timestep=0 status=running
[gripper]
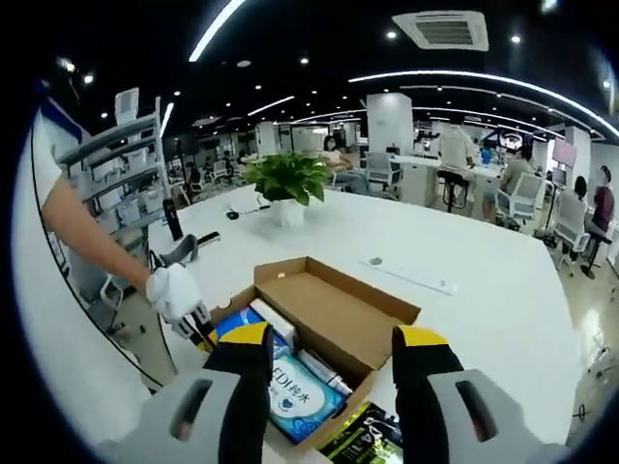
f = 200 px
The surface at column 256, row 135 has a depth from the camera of 521 cm.
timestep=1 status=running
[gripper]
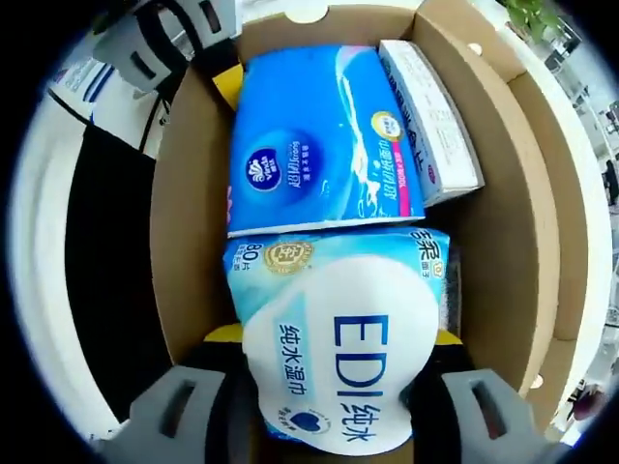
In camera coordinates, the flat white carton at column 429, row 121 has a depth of 8 cm.
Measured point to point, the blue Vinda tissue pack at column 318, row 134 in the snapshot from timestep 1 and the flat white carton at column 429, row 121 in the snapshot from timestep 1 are 6 cm apart.
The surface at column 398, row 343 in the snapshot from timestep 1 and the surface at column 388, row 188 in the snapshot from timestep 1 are 6 cm apart.
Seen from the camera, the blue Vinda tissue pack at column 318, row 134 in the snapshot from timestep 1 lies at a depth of 9 cm.
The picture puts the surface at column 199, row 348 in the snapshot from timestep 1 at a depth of 7 cm.
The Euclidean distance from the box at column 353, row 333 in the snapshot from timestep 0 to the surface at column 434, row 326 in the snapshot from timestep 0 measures 20 cm.
